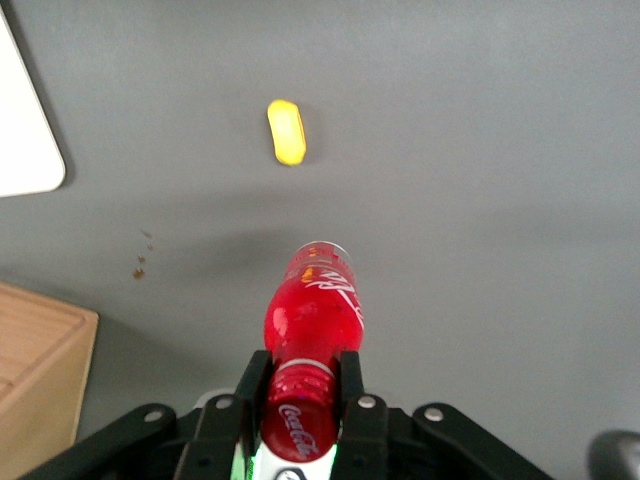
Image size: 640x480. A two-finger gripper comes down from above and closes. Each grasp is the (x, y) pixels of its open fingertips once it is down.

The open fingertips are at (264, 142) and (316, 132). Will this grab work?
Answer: Yes

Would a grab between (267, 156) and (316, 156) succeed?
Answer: Yes

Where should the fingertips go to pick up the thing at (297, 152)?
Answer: [[268, 136], [310, 128]]

